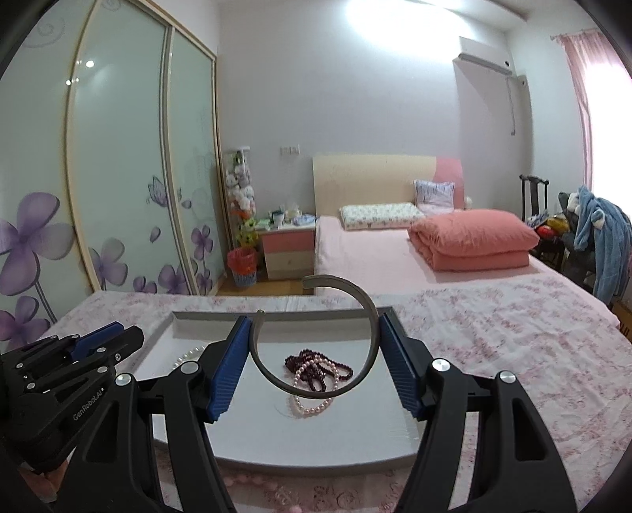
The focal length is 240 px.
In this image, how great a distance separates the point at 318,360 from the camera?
25.7cm

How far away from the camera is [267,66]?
177.1 cm

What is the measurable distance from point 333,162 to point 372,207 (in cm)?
53.0

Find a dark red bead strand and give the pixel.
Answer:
(316, 365)

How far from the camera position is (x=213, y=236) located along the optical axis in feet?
6.580

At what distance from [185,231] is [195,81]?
1.295 meters

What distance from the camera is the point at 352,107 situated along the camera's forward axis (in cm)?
191.9

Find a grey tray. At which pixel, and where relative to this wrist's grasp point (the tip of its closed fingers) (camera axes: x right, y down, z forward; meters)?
(277, 446), offset (-0.035, 0.132, 0.036)

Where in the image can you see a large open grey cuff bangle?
[356,300]

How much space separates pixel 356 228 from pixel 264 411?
1.668 metres

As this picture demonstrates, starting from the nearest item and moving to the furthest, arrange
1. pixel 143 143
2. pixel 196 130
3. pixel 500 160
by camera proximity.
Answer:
pixel 143 143, pixel 196 130, pixel 500 160

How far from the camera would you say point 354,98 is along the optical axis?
1.886m

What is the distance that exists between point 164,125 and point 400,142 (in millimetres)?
1970

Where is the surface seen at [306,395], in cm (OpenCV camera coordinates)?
(-0.5, 6.8, 10.5)

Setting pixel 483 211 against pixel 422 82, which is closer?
pixel 483 211

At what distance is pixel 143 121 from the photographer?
0.985 m

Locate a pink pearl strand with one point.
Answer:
(312,407)

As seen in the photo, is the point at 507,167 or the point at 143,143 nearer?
the point at 143,143

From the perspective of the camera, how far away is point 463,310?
1.086ft

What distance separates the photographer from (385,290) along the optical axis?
101.4 centimetres

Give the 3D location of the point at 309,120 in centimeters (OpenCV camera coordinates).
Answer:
(-6.1, -123.6, 197.2)
